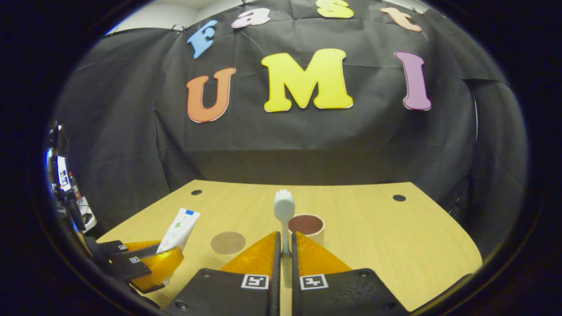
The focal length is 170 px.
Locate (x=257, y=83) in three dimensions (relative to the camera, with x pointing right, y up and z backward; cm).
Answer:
(-10.2, 35.9, -61.4)

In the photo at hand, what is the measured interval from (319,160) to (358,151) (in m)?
0.158

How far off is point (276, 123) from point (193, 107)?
0.453 metres

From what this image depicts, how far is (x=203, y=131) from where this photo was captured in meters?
0.698

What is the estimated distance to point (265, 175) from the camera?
688mm

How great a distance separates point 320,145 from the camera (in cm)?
59.2

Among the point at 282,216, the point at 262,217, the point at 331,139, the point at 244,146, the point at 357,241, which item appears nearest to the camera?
the point at 282,216

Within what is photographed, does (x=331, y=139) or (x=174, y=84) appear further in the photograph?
(x=174, y=84)

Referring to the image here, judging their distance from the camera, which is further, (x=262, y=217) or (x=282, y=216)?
(x=262, y=217)

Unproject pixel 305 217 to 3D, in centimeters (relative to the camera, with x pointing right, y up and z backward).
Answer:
(5.0, -13.7, -30.6)

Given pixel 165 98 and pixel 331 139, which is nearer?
pixel 331 139

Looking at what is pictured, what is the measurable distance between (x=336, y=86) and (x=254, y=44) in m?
0.462

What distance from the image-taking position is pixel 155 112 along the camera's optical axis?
2.293 ft

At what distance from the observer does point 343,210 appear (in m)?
0.456

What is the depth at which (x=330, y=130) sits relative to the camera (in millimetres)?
570

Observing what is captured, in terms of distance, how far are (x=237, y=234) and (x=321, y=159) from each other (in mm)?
425

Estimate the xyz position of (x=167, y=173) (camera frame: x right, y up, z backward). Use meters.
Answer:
(-0.668, -0.099, -0.774)

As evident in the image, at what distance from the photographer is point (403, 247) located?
0.239 meters

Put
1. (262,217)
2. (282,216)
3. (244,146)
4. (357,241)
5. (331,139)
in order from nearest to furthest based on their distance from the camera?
(282,216) < (357,241) < (262,217) < (331,139) < (244,146)

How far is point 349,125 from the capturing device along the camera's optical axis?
0.546 m

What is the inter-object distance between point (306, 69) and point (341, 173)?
0.496 m

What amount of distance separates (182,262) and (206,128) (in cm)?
63.7

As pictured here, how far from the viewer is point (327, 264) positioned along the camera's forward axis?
0.080m
